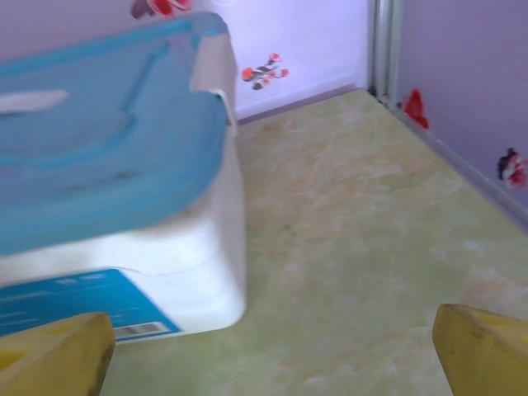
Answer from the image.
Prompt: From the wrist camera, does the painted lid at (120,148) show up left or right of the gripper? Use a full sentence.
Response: Relative to the end effector, the painted lid at (120,148) falls on the left.

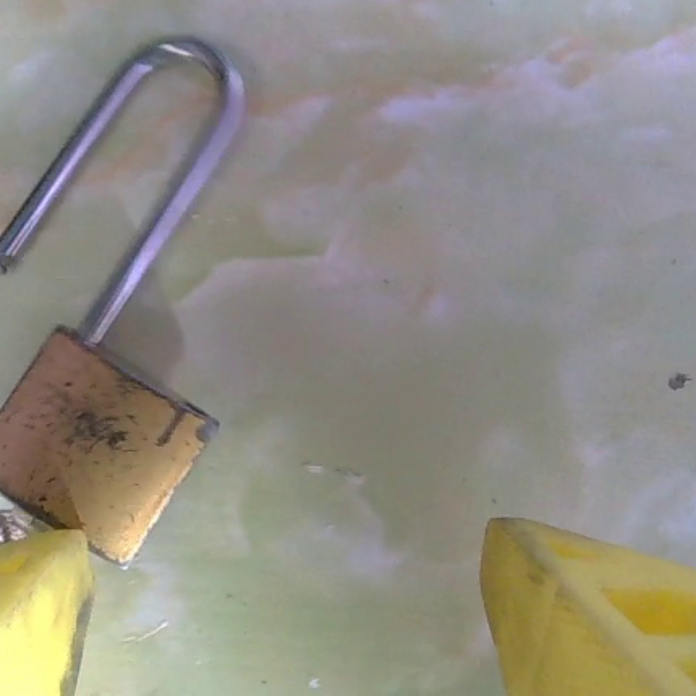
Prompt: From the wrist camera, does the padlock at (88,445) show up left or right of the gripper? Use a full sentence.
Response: Relative to the end effector, the padlock at (88,445) falls on the left.

